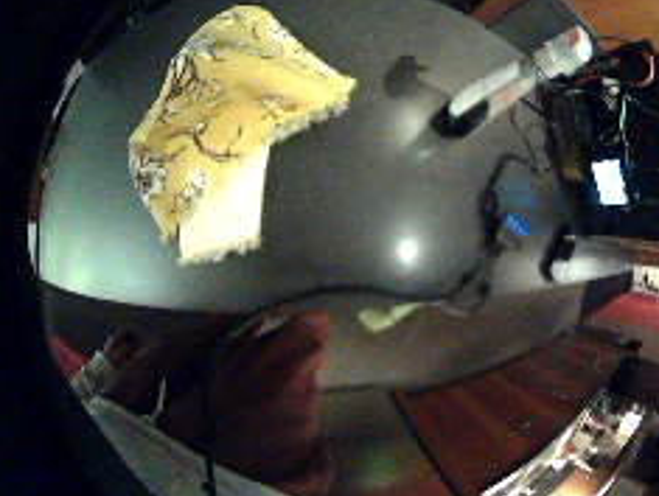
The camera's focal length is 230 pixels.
[request] Estimate the distance between the camera and the spot at pixel x=461, y=189. Answer in millimeters. Answer in JSON.
[reply] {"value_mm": 311}
[request] Estimate the distance between the camera and the spot at pixel x=231, y=169. Answer in millimeters. Answer in JSON.
[reply] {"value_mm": 265}
[request] Estimate the distance between the camera and the spot at pixel x=424, y=214. Answer in millimeters. Answer in JSON.
[reply] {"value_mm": 312}
[request] Estimate the distance between the camera and the spot at pixel x=203, y=270. Answer in millimeters. Answer in JSON.
[reply] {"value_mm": 294}
